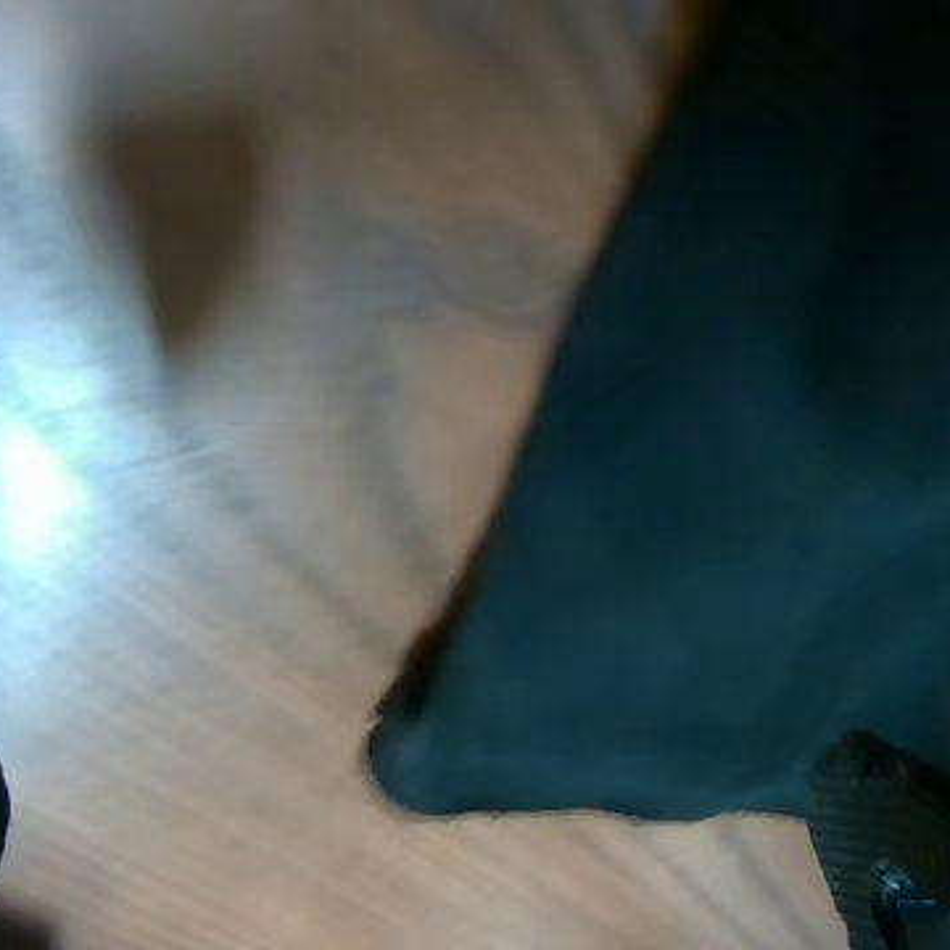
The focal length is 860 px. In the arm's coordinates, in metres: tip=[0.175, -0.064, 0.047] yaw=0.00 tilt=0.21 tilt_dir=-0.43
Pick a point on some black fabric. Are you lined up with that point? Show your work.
Black fabric: pixel (874, 510)
Going straight down, the gripper lands at: (340, 497)
Offset right in the picture ~ 0.103 m
Offset up in the picture ~ -0.012 m
Picture right, in the arm's axes = (cos(yaw), sin(yaw)) = (cos(0.00), sin(0.00)) = (1.000, 0.000)
Picture up, in the arm's axes = (-sin(yaw), cos(yaw)) = (0.000, 1.000)
Move = offset right * picture right + offset up * picture up = 0.103 * (1.000, 0.000) + (-0.012) * (0.000, 1.000) = (0.103, -0.012) m
New position = tip + move = (0.175, -0.064) + (0.103, -0.012) = (0.278, -0.076) m
Length of the move = sqrt(0.103**2 + (-0.012)**2) = 0.104 m
Lined up (within 0.02 m)? 0.104 >= 0.02, so no
